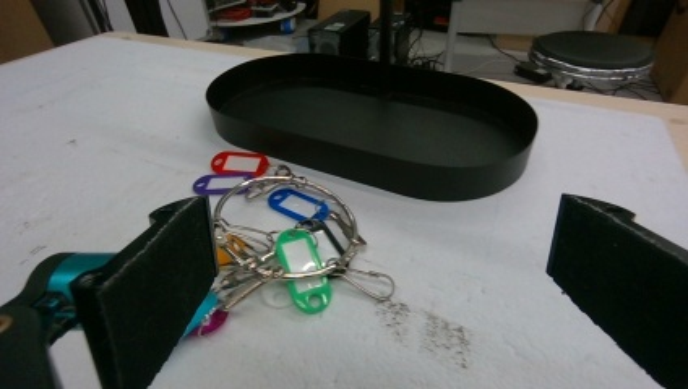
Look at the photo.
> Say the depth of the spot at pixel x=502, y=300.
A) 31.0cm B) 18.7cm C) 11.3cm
B
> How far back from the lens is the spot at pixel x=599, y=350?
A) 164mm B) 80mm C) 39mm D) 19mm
A
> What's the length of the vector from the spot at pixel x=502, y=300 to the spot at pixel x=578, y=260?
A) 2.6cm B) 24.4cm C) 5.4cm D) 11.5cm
D
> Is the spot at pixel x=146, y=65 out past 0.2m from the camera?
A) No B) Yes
B
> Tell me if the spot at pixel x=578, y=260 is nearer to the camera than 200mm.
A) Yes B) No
A
